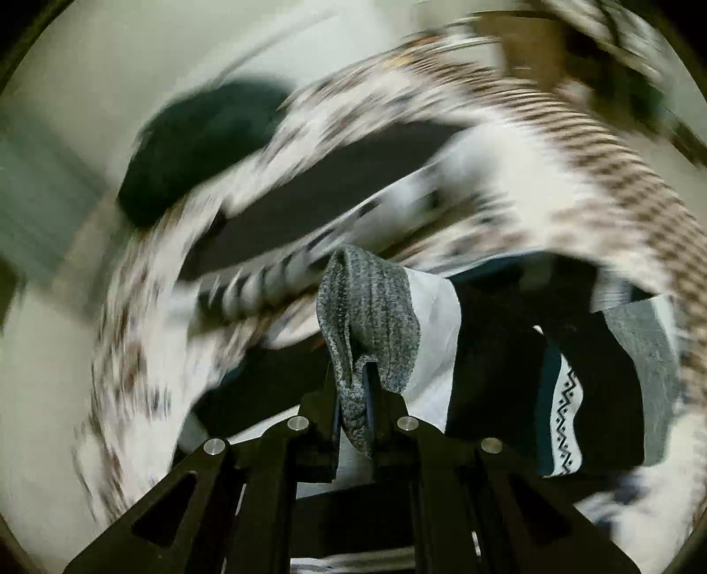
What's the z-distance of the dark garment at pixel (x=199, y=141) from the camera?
82.2 cm

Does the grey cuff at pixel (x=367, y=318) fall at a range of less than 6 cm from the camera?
no

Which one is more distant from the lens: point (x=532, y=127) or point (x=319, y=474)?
point (x=532, y=127)

